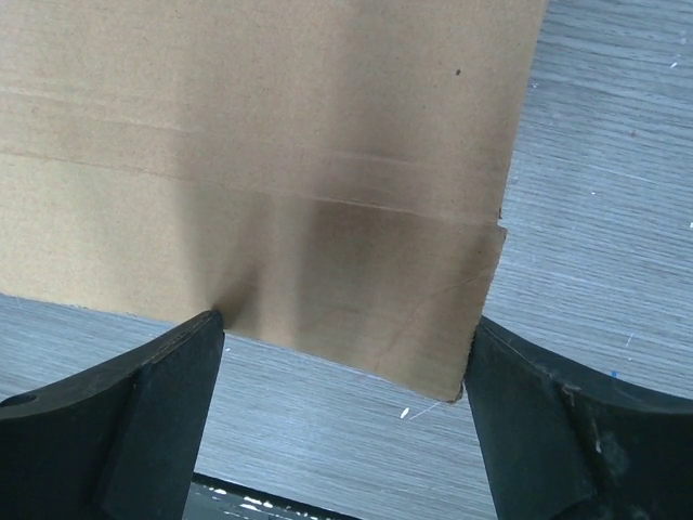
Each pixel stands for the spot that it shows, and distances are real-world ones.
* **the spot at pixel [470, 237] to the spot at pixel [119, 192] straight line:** 10.6 centimeters
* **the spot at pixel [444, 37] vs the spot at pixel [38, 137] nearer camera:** the spot at pixel [444, 37]
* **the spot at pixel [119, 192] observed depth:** 13.1 centimeters
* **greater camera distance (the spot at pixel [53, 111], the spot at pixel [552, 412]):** the spot at pixel [53, 111]
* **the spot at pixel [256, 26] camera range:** 11.4 centimeters
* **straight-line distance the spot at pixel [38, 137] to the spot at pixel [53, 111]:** 1.0 centimeters
